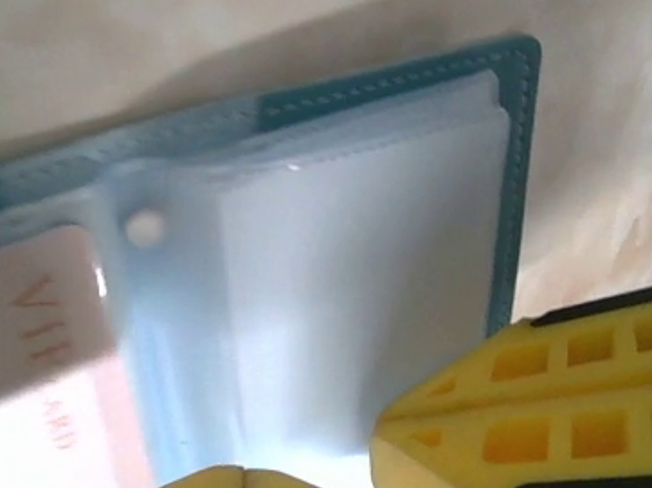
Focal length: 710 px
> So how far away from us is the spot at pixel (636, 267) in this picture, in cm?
22.7 centimetres.
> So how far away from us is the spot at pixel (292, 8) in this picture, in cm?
11.4 centimetres.
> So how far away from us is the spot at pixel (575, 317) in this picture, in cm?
13.8 centimetres.
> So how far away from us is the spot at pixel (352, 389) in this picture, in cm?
13.3 centimetres.
